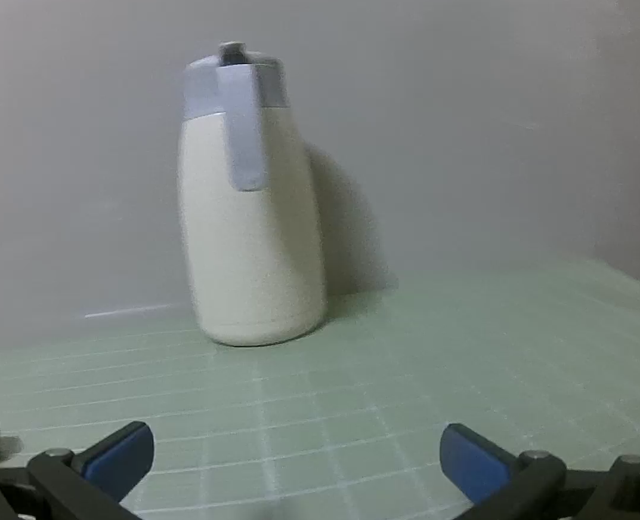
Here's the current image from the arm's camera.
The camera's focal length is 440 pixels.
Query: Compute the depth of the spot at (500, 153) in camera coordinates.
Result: approx. 540 millimeters
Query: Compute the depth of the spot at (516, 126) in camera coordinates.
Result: approx. 537 millimeters
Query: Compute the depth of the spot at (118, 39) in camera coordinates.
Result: approx. 445 millimeters
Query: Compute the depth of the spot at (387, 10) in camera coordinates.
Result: approx. 487 millimeters
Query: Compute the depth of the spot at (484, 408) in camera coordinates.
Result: approx. 264 millimeters
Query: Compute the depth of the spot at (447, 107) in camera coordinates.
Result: approx. 519 millimeters
